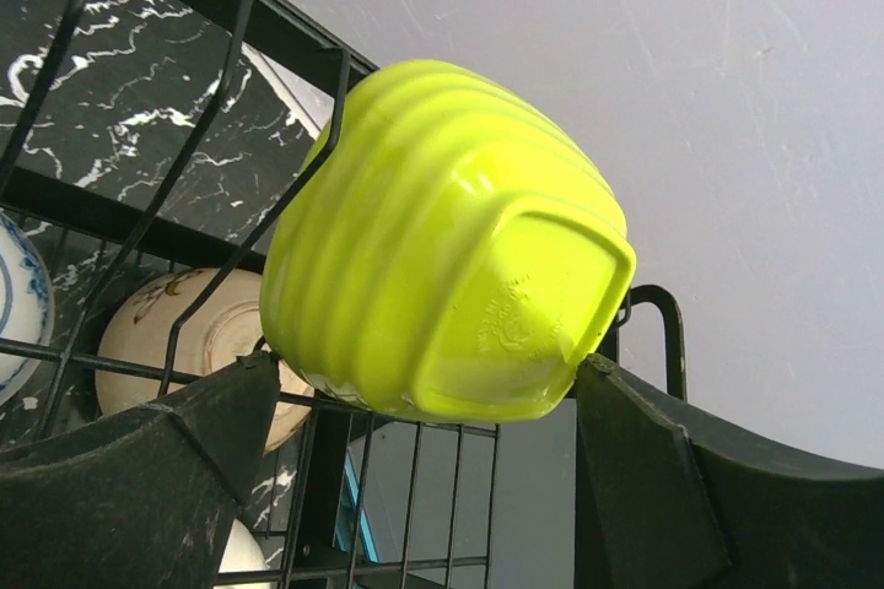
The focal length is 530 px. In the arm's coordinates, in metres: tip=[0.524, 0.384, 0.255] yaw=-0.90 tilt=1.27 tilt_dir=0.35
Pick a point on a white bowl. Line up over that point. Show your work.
White bowl: pixel (4, 300)
Spot straight below the gripper: (423, 362)
Error right in the picture ≈ -0.080 m
Error up in the picture ≈ 0.034 m
Picture right, in the arm's axes = (cos(yaw), sin(yaw)) = (cos(-0.90), sin(-0.90)) = (0.622, -0.783)
Picture up, in the arm's axes = (-sin(yaw), cos(yaw)) = (0.783, 0.622)
Move = error right * picture right + error up * picture up = -0.080 * (0.622, -0.783) + 0.034 * (0.783, 0.622) = (-0.023, 0.084) m
Goal = tip + move = (0.524, 0.384) + (-0.023, 0.084) = (0.501, 0.468) m
Distance to move = sqrt((-0.023)^2 + 0.084^2) = 0.087 m
Lined up before moving (within 0.02 m)? 0.087 >= 0.02, so no
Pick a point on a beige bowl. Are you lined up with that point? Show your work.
Beige bowl: pixel (221, 334)
Spot straight below the gripper: (423, 362)
Error right in the picture ≈ 0.001 m
Error up in the picture ≈ 0.029 m
Picture right, in the arm's axes = (cos(yaw), sin(yaw)) = (cos(-0.90), sin(-0.90)) = (0.622, -0.783)
Picture up, in the arm's axes = (-sin(yaw), cos(yaw)) = (0.783, 0.622)
Move = error right * picture right + error up * picture up = 0.001 * (0.622, -0.783) + 0.029 * (0.783, 0.622) = (0.023, 0.017) m
Goal = tip + move = (0.524, 0.384) + (0.023, 0.017) = (0.547, 0.401) m
Distance to move = sqrt(0.023^2 + 0.017^2) = 0.029 m
Lined up (within 0.02 m)? 0.029 >= 0.02, so no
